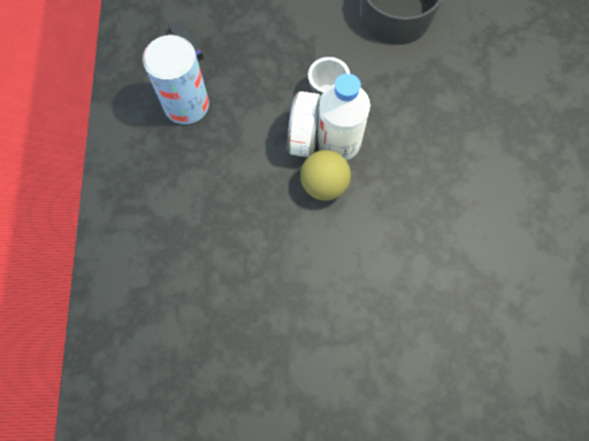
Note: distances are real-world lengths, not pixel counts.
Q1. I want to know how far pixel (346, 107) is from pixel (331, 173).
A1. 9 cm

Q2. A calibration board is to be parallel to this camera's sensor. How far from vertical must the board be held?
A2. 71 degrees

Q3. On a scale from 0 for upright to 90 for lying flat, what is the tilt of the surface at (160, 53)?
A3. 90 degrees

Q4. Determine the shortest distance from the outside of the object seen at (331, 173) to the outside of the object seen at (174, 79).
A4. 17 cm

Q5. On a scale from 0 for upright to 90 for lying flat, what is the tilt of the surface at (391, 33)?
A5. 5 degrees

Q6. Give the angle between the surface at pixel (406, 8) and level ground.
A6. 0 degrees

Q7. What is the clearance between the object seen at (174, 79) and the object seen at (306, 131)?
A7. 13 cm

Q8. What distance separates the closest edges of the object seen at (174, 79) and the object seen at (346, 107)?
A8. 16 cm

